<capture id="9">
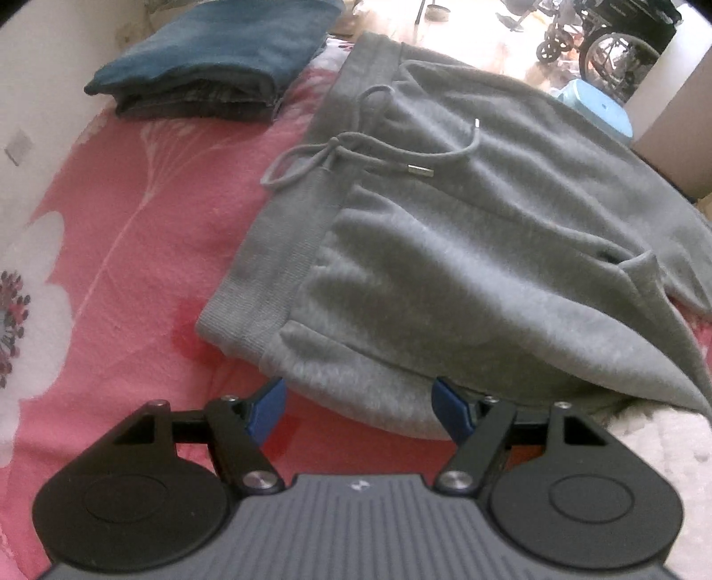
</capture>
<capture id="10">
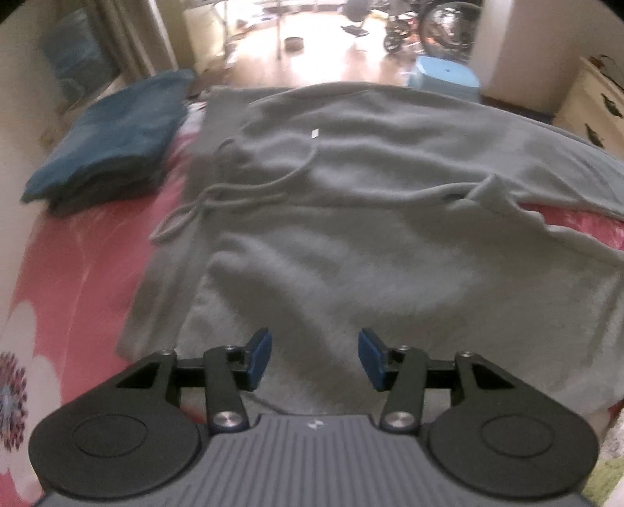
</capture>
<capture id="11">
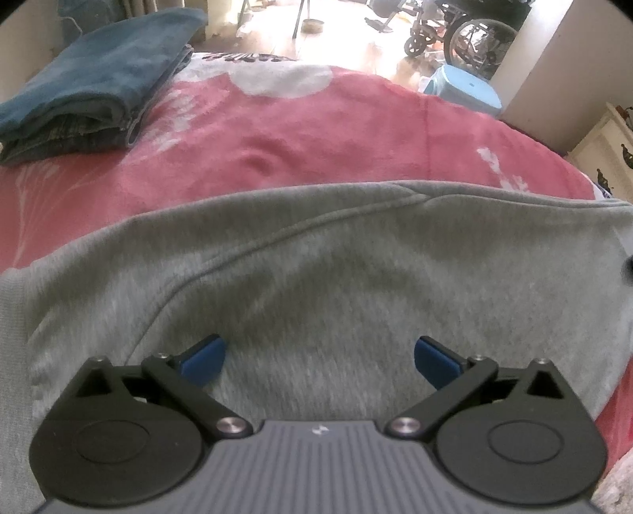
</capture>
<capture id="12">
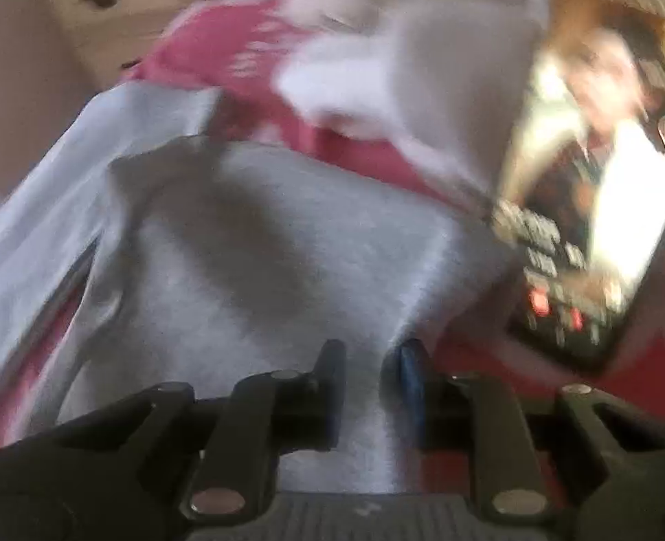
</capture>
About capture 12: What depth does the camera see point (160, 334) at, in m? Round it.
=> 0.19
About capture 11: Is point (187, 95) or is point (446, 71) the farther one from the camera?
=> point (446, 71)
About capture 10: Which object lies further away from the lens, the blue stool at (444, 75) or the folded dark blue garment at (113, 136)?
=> blue stool
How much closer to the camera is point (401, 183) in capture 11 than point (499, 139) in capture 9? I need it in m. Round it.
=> 0.07
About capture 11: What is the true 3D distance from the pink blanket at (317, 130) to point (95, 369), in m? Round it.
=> 0.21
